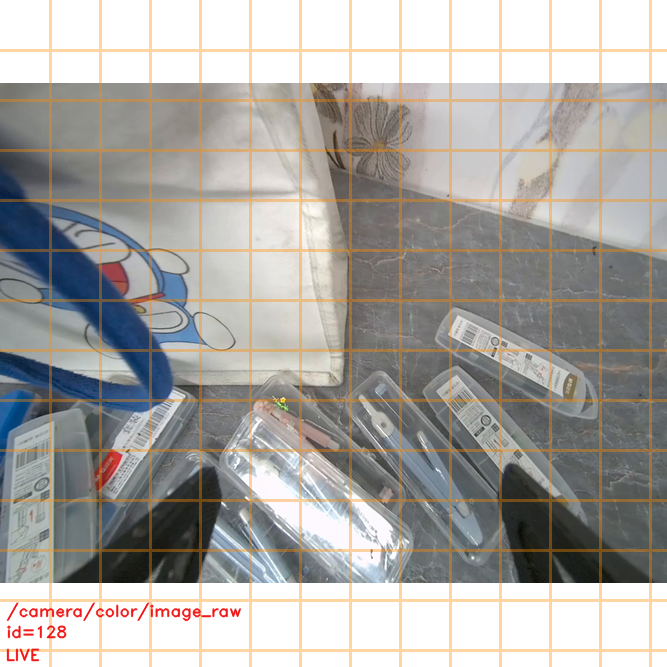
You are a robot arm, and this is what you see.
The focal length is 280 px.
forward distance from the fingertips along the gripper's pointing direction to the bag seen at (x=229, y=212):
8 centimeters
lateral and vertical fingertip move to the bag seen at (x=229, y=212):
Left by 6 centimeters; up by 7 centimeters
